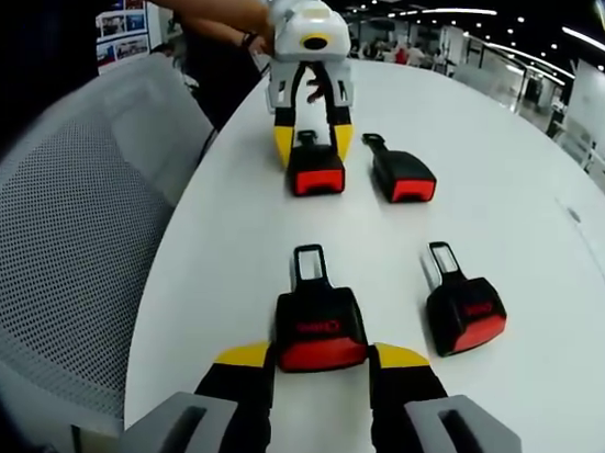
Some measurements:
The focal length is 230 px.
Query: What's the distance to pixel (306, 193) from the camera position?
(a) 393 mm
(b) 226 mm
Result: (b)
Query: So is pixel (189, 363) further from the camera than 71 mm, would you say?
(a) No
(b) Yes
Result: (b)
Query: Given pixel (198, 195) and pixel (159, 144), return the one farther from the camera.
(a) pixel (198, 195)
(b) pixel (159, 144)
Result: (b)
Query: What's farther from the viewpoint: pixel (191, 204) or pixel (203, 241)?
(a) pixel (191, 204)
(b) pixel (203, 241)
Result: (a)
